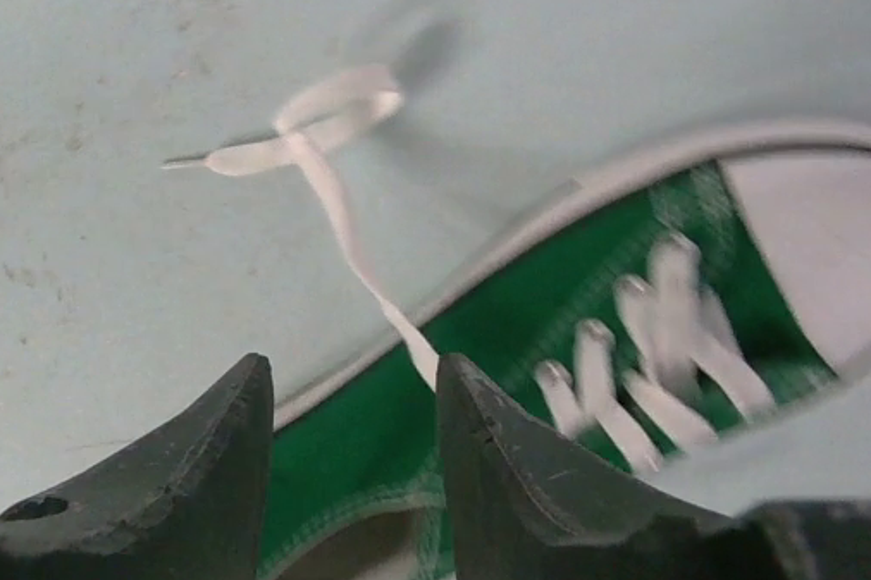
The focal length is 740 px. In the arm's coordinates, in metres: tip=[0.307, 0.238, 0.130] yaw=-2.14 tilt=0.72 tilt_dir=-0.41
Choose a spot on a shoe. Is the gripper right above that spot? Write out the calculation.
Shoe: at (715, 279)
Where the gripper would land: (402, 272)
Gap right in the picture ≈ 0.092 m
Gap up in the picture ≈ 0.006 m
Picture right, in the arm's axes = (cos(yaw), sin(yaw)) = (cos(-2.14), sin(-2.14)) = (-0.539, -0.842)
Picture up, in the arm's axes = (-sin(yaw), cos(yaw)) = (0.842, -0.539)
Move = gap right * picture right + gap up * picture up = 0.092 * (-0.539, -0.842) + 0.006 * (0.842, -0.539) = (-0.045, -0.081) m
Goal = tip + move = (0.307, 0.238) + (-0.045, -0.081) = (0.262, 0.157) m
Length of the move = sqrt((-0.045)^2 + (-0.081)^2) = 0.093 m
Lined up (within 0.02 m)? 0.093 >= 0.02, so no
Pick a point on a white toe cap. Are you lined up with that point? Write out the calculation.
White toe cap: at (856, 226)
Where the gripper would land: (402, 272)
Gap right in the picture ≈ 0.132 m
Gap up in the picture ≈ 0.020 m
Picture right, in the arm's axes = (cos(yaw), sin(yaw)) = (cos(-2.14), sin(-2.14)) = (-0.539, -0.842)
Picture up, in the arm's axes = (-sin(yaw), cos(yaw)) = (0.842, -0.539)
Move = gap right * picture right + gap up * picture up = 0.132 * (-0.539, -0.842) + 0.020 * (0.842, -0.539) = (-0.054, -0.122) m
Goal = tip + move = (0.307, 0.238) + (-0.054, -0.122) = (0.253, 0.116) m
Length of the move = sqrt((-0.054)^2 + (-0.122)^2) = 0.133 m
Lined up (within 0.02 m)? 0.133 >= 0.02, so no
